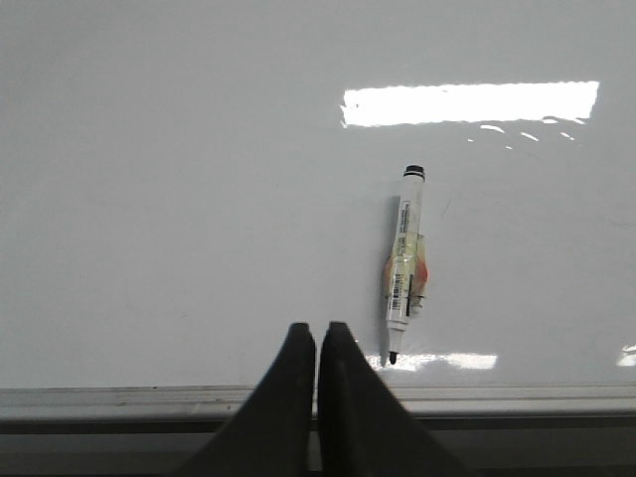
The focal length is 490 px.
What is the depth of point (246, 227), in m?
0.36
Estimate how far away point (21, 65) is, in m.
0.40
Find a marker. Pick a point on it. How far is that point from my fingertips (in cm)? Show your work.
Where the fingertips would meet: pixel (316, 358), depth ≈ 11.6 cm
Marker: pixel (407, 273), depth ≈ 32.6 cm
Forward = object depth − fingertip depth = 32.6 − 11.6 = 21.0 cm
Right of the fingertips ≈ 6.0 cm
Down from the fingertips ≈ 0.4 cm
Straight-line distance = √(forward² + right² + down²) = √(21.0² + 6.0² + 0.4²) = 21.8 cm
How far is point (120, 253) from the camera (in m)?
0.35
